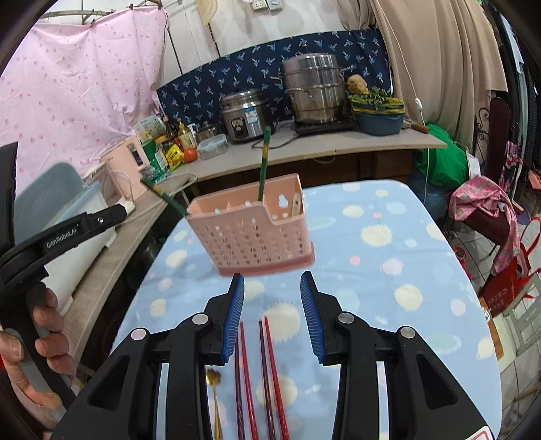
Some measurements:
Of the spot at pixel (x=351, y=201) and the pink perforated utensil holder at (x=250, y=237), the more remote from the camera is the spot at pixel (x=351, y=201).
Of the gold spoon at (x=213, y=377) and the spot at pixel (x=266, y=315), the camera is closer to the gold spoon at (x=213, y=377).
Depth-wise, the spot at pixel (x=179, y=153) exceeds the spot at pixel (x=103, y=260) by 22.5 inches.
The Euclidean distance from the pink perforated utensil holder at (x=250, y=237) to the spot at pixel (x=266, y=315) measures 4.9 inches.
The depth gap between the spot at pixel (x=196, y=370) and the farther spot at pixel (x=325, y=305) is 1.3 inches.
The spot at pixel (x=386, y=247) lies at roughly 13.4 inches from the camera.
